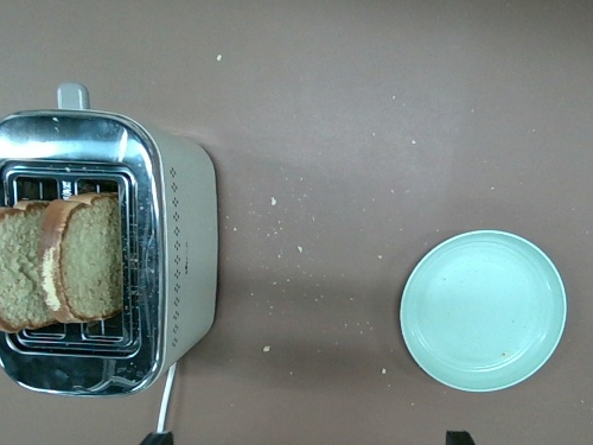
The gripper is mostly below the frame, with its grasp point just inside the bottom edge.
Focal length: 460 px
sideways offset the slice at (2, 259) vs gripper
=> Close to 9.9 inches left.
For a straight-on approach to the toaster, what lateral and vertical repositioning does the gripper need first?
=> 8.5 inches left and 5.4 inches up to line up with the toaster.
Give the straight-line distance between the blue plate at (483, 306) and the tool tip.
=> Around 17.5 inches to the blue plate.
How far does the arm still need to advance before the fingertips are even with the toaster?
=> 8.8 inches forward.
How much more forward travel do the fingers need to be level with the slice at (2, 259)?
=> Looks like 7.6 inches.
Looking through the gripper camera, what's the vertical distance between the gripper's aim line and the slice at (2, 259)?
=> Looks like 2.0 inches up.
